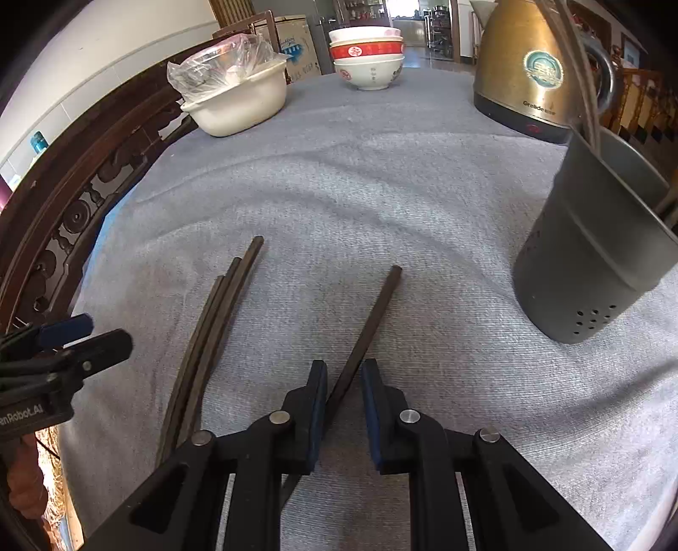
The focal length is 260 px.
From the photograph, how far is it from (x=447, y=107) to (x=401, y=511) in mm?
406

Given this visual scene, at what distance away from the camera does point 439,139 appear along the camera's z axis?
215 mm

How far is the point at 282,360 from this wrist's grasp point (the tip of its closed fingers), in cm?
3.5

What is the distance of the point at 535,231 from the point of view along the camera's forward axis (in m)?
0.104

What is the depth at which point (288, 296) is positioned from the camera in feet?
0.510

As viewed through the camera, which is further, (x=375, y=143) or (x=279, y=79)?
(x=279, y=79)

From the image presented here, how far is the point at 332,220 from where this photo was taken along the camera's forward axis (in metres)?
0.178

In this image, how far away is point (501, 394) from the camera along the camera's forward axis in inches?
4.23

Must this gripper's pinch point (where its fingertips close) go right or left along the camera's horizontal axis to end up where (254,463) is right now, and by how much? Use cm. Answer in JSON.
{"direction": "left", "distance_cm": 2.4}

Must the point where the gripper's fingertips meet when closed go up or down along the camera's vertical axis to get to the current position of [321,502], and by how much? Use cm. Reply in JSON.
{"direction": "down", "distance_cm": 6.2}

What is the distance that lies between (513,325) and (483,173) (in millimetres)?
139

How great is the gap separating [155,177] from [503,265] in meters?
0.479

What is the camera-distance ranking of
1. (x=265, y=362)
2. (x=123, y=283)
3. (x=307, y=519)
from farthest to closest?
1. (x=123, y=283)
2. (x=265, y=362)
3. (x=307, y=519)

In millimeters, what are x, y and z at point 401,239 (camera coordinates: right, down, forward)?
(38, -38, 160)

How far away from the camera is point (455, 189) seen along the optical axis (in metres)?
0.177

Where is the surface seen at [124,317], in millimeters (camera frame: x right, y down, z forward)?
(-201, 17, 178)

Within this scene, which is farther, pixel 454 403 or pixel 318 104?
pixel 318 104

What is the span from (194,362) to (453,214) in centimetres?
19.9

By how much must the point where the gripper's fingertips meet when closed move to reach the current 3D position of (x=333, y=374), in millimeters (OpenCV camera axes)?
(-6, 2, 0)

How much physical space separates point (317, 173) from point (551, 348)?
0.720 feet

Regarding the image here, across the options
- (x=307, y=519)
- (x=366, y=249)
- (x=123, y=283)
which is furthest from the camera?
(x=123, y=283)

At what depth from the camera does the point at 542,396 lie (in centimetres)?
10.0

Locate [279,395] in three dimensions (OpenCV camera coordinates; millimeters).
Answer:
(-33, 51, 128)

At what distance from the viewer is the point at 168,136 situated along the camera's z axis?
0.387 meters

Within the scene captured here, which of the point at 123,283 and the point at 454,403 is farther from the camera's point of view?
the point at 123,283

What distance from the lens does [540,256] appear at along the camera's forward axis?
10.0cm

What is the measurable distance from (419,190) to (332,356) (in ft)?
0.449
